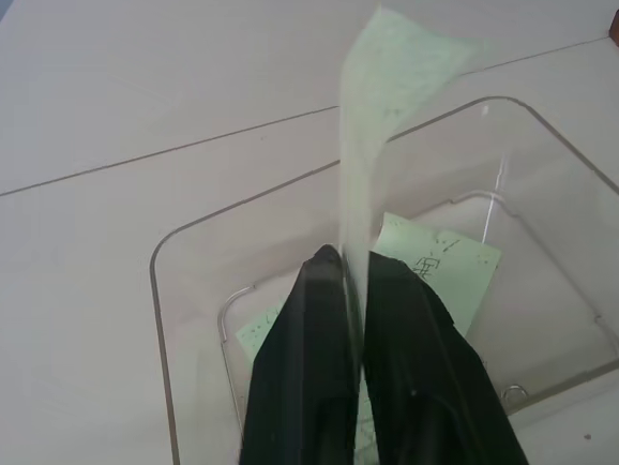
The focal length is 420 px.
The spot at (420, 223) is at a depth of two hundred seven millimetres.
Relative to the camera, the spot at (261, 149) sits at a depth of two hundred sixty-six millimetres.
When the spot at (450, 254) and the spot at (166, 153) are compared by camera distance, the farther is the spot at (166, 153).
